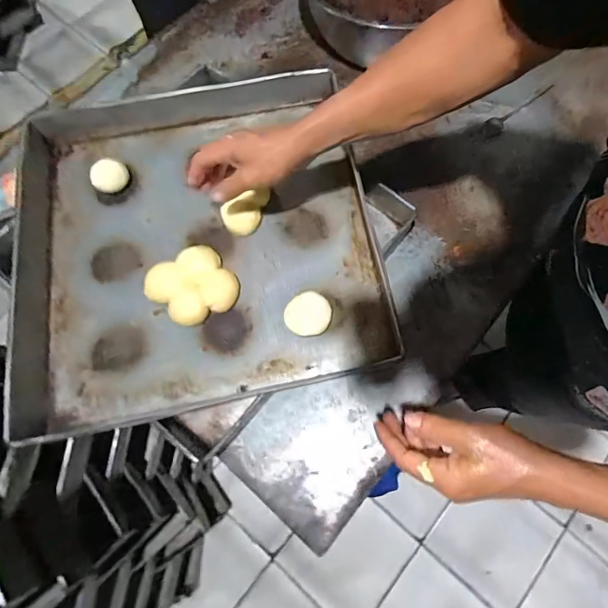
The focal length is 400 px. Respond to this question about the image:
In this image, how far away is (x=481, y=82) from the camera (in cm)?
35.7

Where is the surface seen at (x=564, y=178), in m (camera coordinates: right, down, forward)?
(0.441, -0.212, 0.610)

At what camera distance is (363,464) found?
54.5cm

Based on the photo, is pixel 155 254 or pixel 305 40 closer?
pixel 155 254

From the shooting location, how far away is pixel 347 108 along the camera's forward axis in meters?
0.410

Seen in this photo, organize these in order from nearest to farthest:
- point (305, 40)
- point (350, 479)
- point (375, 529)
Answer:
point (350, 479) → point (305, 40) → point (375, 529)

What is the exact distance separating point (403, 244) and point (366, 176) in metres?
0.138

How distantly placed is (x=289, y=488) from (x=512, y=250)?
0.476 metres

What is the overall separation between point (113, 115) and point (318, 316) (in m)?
0.428

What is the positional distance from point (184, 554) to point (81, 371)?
0.771 metres

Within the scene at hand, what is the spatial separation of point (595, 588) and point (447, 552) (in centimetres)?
42.6

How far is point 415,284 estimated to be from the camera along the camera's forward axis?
23.51 inches

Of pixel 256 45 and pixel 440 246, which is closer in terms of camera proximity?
pixel 440 246

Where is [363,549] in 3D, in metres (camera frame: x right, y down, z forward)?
(0.187, 0.725, 1.205)

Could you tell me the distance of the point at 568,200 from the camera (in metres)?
0.586

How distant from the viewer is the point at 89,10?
1.945 meters

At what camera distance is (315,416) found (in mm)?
569

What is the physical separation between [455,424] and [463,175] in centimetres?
45.9

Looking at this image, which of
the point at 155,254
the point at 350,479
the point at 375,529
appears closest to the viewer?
the point at 350,479

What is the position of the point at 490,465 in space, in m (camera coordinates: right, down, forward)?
(0.161, 0.138, 0.329)

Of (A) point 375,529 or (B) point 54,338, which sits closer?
(B) point 54,338

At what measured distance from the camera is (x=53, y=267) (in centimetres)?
61.1

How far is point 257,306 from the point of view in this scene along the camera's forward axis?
1.868ft
